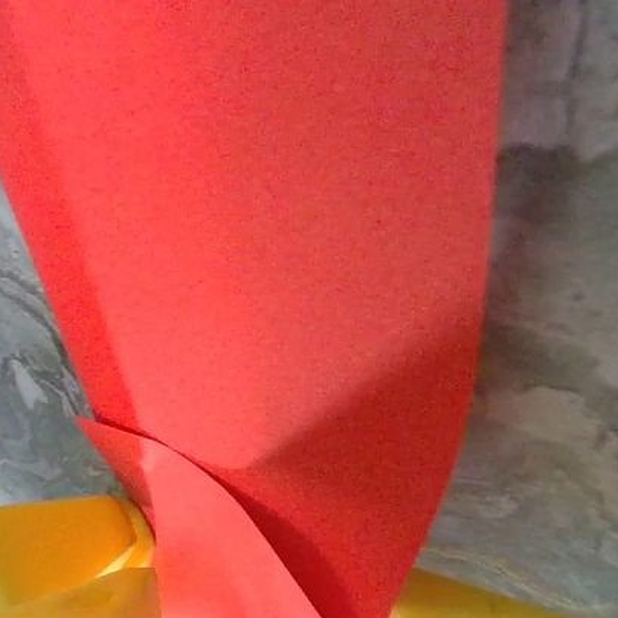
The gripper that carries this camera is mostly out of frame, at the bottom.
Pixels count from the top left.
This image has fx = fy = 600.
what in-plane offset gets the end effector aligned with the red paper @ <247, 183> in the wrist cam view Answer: The offset is 0.2cm to the left and 6.1cm up.
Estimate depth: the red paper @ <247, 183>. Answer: It's about 7.5cm away.
